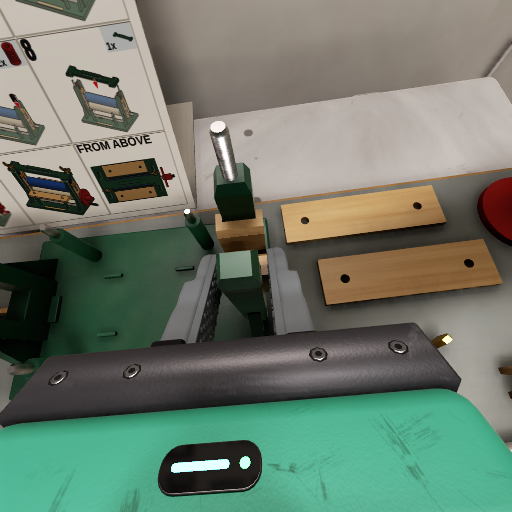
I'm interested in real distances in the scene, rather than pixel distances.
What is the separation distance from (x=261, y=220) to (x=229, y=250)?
0.036 meters

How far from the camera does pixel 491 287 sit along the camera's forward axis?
27.2 cm

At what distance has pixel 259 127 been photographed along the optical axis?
0.384 m

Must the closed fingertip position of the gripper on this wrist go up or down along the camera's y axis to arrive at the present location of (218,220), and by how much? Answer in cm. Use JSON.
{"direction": "up", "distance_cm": 2.7}

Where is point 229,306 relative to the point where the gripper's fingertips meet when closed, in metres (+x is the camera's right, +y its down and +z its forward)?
(-0.020, 0.047, 0.106)

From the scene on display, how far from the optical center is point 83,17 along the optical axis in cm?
21.9

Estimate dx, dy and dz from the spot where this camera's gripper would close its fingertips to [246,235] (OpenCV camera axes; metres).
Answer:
(0.001, -0.018, -0.003)

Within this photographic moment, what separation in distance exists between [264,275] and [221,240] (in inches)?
1.48

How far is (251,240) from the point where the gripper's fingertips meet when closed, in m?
0.017

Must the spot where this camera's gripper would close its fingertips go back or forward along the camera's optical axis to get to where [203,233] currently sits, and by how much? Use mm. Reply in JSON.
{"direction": "forward", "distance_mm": 93}

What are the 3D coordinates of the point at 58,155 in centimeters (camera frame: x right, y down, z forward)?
(-21.7, -11.0, 28.7)

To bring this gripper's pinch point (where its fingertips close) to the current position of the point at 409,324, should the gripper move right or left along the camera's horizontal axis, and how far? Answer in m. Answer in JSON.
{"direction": "right", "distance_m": 0.051}

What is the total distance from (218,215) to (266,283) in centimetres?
5.2

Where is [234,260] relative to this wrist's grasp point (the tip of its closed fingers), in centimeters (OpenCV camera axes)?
(-0.2, -0.4, -4.8)

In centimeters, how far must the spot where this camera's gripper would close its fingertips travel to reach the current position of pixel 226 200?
4.4

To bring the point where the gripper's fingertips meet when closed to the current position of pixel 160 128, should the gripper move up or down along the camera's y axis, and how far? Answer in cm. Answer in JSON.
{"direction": "up", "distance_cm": 14.0}

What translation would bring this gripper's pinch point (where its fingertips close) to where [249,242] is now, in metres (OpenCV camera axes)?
(0.003, -0.014, 0.007)

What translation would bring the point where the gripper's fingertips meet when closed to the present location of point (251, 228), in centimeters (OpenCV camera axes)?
(0.4, -2.2, -0.7)

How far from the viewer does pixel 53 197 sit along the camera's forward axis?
31.7 centimetres

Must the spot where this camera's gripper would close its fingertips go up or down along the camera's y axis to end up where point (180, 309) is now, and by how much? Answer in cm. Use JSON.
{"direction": "down", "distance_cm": 1.8}
